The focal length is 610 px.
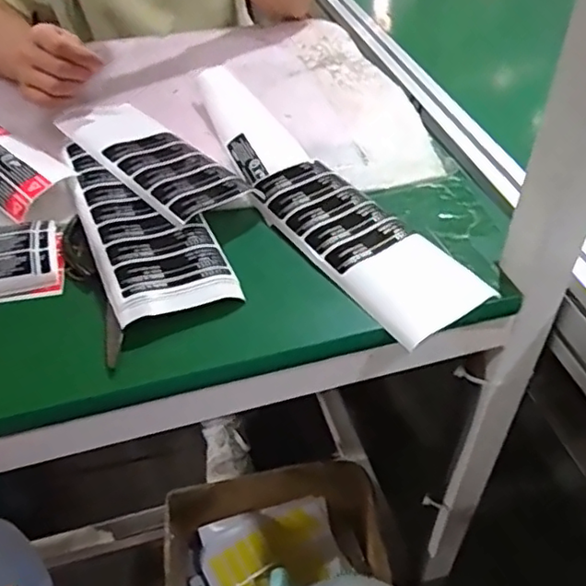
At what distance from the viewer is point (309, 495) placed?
42.39 inches

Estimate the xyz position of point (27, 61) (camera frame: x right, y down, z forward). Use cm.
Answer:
(-25.4, -22.1, 58.6)

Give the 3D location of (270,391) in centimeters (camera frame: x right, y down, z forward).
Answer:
(-1.7, 7.4, 46.0)

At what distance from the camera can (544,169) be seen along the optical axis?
1.354 ft

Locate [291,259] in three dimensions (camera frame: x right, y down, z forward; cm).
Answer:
(-0.1, -2.8, 51.2)

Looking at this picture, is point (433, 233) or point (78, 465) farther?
point (78, 465)

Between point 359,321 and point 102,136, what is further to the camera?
point 102,136

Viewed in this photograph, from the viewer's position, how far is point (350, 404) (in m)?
1.359

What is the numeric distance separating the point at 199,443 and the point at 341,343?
2.993 ft

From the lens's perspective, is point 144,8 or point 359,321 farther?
point 144,8

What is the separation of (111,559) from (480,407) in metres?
0.767

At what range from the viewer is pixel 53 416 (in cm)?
40.8

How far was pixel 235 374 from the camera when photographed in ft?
1.432

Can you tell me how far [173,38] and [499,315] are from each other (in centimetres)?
59.8

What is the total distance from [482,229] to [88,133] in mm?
381

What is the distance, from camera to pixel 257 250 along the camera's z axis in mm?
520

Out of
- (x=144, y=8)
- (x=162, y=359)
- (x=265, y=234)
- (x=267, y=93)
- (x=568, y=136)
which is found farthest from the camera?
(x=144, y=8)

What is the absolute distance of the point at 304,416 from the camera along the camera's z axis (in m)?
1.234

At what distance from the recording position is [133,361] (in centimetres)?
42.7

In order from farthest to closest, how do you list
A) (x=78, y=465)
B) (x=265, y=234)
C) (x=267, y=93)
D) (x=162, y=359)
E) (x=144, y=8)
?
(x=78, y=465) > (x=144, y=8) > (x=267, y=93) > (x=265, y=234) > (x=162, y=359)

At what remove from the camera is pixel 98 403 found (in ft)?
1.353

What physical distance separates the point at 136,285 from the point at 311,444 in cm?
84.6

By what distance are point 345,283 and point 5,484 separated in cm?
96.9
